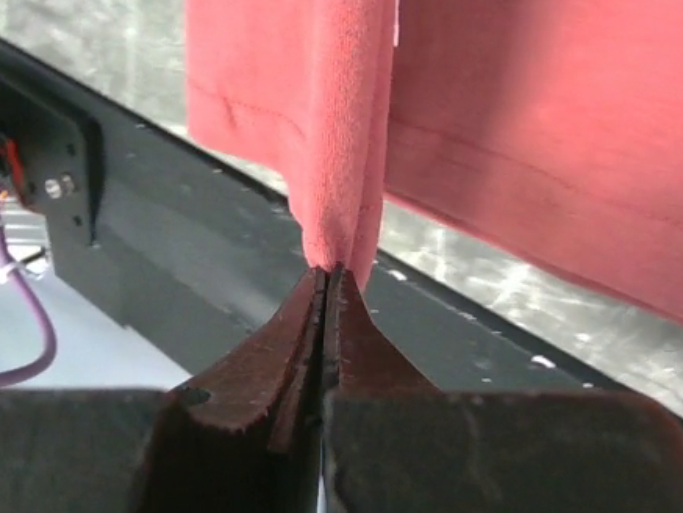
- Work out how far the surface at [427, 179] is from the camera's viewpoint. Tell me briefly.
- 18.0 centimetres, roughly.
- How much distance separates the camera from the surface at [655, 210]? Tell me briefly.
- The surface at [655, 210] sits about 14.5 centimetres away.
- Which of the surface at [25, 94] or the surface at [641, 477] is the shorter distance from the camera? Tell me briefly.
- The surface at [641, 477] is nearer the lens.
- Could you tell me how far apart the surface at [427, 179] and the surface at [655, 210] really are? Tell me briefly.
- Just about 6.2 centimetres.
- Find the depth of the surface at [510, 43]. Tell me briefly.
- Maybe 14.8 centimetres.
